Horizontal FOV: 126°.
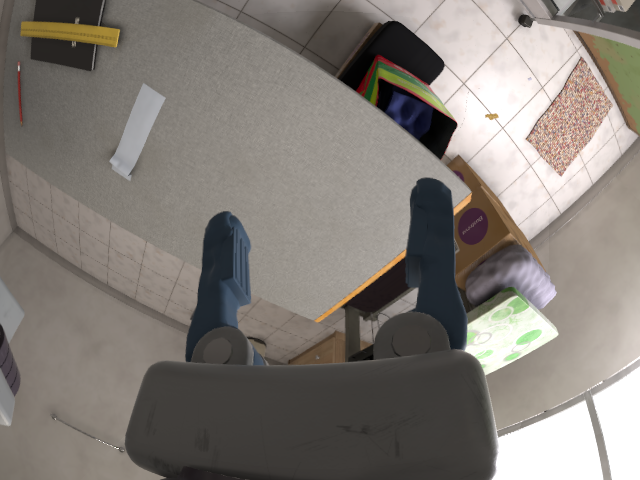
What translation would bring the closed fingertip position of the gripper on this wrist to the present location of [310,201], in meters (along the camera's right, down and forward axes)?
(-0.020, -0.063, 0.432)

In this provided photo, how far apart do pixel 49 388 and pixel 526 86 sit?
346.0cm

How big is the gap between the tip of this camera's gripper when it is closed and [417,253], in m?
0.05

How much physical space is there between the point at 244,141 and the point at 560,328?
1.67 meters

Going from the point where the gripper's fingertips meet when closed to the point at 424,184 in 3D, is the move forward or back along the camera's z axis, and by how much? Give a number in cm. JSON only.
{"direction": "back", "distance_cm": 2.2}

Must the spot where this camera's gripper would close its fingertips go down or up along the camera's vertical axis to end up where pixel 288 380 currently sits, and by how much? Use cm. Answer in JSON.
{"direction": "down", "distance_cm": 3.6}

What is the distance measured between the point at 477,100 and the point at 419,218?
50.87 inches

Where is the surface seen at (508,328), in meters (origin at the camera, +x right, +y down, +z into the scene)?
(0.670, 0.315, 0.854)

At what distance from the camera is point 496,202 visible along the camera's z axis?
1055mm

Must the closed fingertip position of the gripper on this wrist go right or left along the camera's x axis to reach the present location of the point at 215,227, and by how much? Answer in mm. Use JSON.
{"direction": "left", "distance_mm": 45}

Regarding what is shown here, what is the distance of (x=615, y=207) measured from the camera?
1.03m

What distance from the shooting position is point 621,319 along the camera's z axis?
0.82m

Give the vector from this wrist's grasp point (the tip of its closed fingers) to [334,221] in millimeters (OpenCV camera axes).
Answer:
(27, -26, 462)

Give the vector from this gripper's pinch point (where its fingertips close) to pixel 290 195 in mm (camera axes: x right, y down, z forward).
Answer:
(-58, -74, 425)

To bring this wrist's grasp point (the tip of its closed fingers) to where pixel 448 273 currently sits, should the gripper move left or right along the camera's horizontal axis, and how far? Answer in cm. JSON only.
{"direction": "right", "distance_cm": 3.4}

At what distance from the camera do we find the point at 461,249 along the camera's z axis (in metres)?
0.97

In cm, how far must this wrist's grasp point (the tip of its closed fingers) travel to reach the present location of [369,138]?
38.4

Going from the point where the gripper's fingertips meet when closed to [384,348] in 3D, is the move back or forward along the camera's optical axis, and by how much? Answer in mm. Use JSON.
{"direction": "back", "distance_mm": 60}

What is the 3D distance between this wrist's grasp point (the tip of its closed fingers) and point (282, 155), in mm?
400

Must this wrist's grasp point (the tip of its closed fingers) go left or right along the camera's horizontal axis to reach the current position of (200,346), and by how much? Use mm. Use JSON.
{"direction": "left", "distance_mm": 36}
